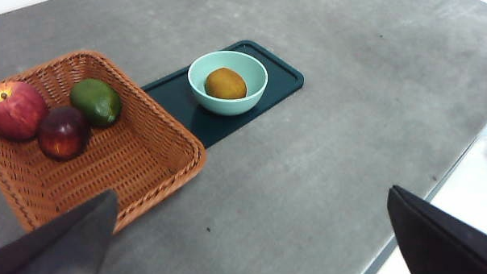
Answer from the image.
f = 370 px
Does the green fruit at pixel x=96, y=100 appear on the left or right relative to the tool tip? left
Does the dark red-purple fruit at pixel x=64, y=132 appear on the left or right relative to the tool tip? left
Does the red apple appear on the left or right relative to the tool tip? left
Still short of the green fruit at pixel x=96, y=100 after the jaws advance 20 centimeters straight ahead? Yep
